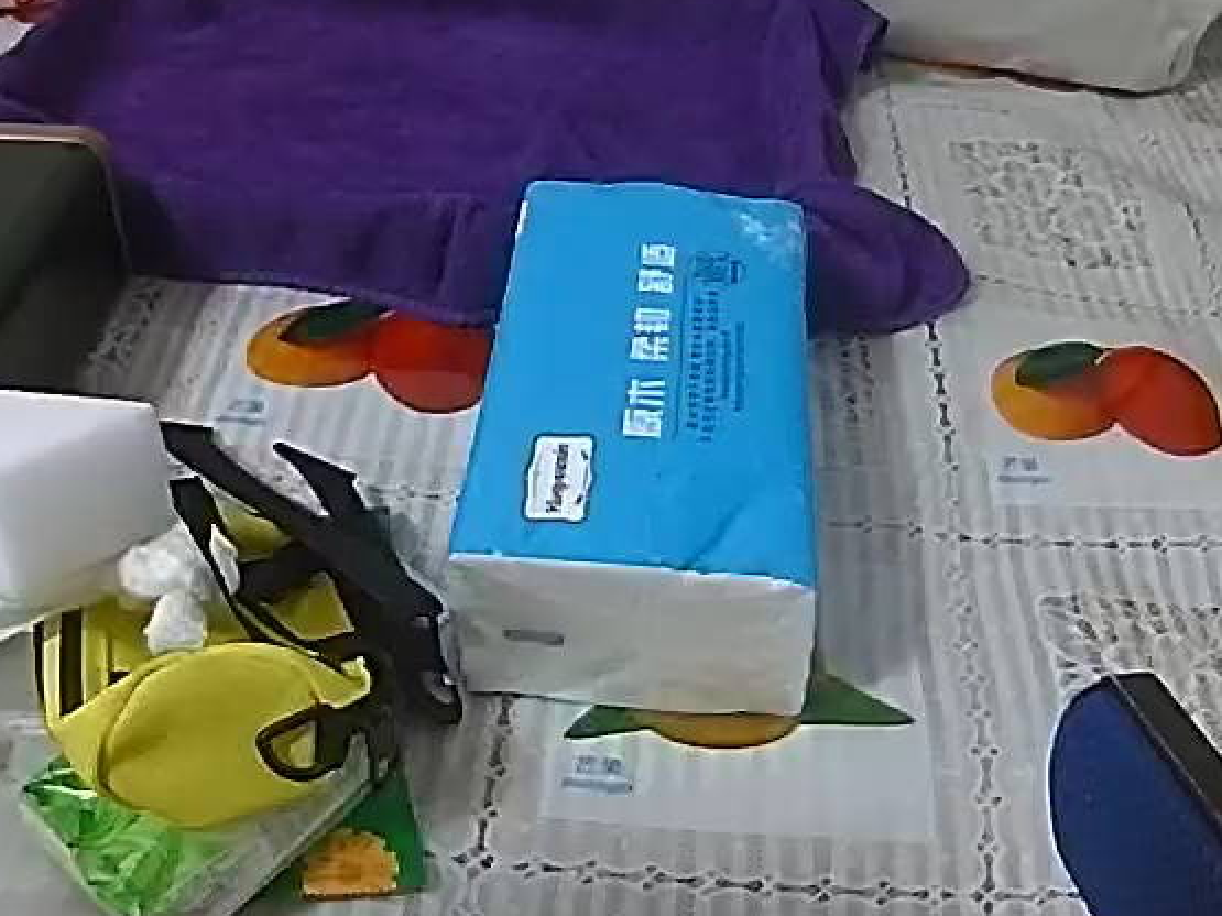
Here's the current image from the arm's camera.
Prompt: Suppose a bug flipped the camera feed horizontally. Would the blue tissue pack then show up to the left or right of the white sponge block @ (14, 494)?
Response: left

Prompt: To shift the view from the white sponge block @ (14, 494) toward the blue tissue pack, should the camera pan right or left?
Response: right

